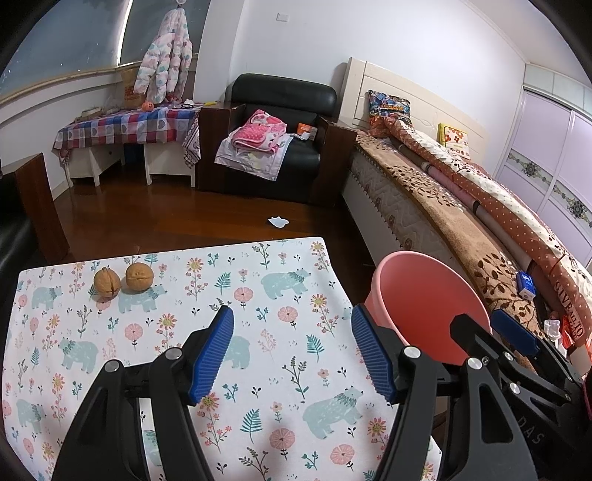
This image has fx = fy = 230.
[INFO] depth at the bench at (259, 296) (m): 0.267
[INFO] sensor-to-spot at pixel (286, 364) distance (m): 0.211
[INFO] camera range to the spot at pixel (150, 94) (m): 1.032
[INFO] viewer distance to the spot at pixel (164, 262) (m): 0.259
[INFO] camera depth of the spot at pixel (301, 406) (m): 0.179
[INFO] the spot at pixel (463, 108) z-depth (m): 1.454
